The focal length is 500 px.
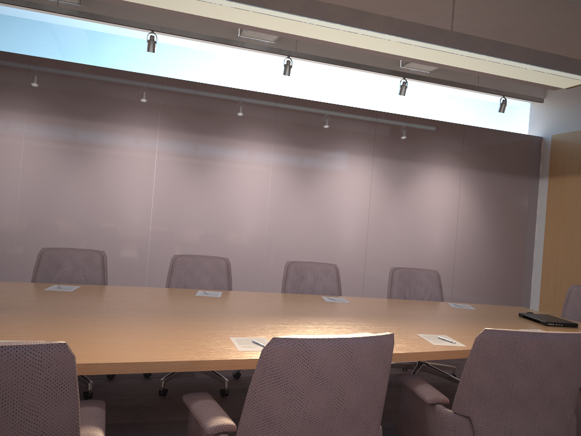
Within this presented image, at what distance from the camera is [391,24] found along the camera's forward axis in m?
2.97

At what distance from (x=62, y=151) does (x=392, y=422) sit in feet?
16.4

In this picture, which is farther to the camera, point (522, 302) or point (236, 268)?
point (522, 302)

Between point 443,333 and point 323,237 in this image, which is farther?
point 323,237

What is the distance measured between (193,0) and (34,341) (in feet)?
6.54

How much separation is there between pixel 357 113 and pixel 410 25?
4421 millimetres

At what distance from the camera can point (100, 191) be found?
249 inches

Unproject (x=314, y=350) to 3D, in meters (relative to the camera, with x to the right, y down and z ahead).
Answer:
(0.07, 0.39, 1.49)

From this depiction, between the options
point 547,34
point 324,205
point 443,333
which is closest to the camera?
point 443,333

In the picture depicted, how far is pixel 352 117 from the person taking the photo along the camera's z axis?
7375mm

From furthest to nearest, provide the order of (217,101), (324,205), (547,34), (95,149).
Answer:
(324,205) → (217,101) → (95,149) → (547,34)

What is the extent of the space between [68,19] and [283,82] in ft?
9.68

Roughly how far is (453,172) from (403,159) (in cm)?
91

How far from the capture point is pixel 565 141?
7.99 m

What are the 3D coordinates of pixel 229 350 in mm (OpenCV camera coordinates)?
(-246, 535, 2031)

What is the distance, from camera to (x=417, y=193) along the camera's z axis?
25.4 feet

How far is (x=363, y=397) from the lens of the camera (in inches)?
63.2

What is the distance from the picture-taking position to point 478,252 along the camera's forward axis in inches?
319

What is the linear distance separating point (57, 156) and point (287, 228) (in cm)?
311

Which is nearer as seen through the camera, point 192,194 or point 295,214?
point 192,194

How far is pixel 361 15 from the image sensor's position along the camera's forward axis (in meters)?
2.90

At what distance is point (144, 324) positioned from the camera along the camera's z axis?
2.38 m

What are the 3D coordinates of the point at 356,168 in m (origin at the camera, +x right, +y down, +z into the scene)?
(0.97, -0.73, 7.41)
